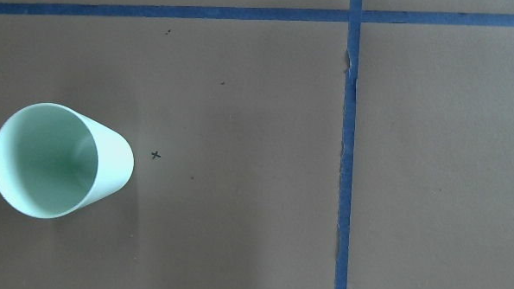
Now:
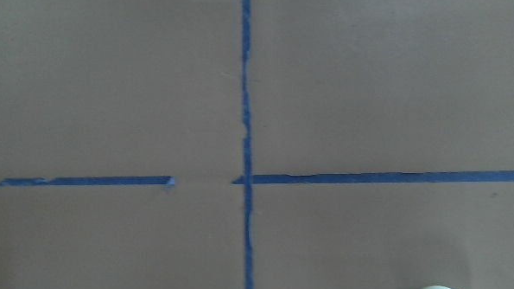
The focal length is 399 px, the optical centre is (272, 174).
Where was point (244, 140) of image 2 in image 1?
out of view
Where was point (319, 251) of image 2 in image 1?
out of view
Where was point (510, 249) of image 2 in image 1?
[179, 91]
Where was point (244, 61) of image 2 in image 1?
out of view
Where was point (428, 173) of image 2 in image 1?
[105, 6]
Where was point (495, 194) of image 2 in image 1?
[169, 31]
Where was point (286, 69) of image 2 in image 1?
out of view
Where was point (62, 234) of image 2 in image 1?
out of view
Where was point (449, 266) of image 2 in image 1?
[119, 108]
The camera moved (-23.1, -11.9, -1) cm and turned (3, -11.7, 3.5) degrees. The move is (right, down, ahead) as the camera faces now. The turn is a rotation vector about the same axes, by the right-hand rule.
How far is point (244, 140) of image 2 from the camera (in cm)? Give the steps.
Same point in image 1: out of view, so can't triangulate
Depth by eye: about 43.6 cm
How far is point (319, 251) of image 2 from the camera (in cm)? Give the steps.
Same point in image 1: out of view, so can't triangulate
Depth by eye: about 41.2 cm
